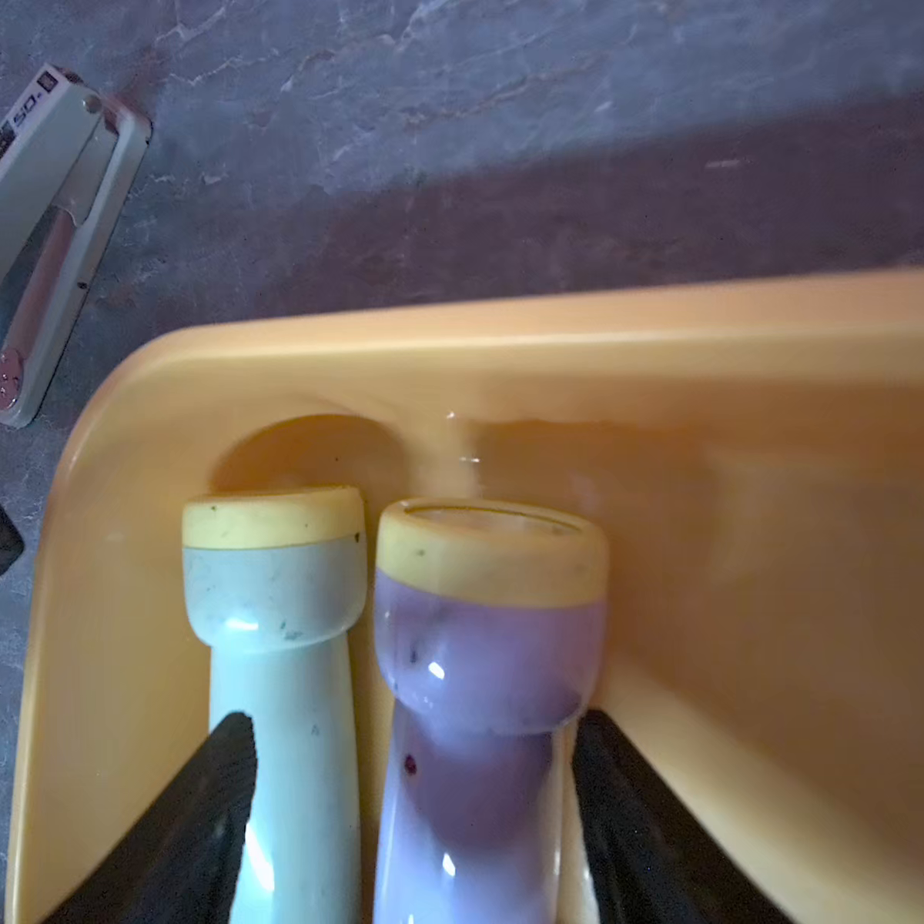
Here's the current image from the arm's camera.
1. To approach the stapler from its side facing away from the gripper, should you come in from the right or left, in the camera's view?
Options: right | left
left
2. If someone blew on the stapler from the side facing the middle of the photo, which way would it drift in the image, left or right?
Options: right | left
left
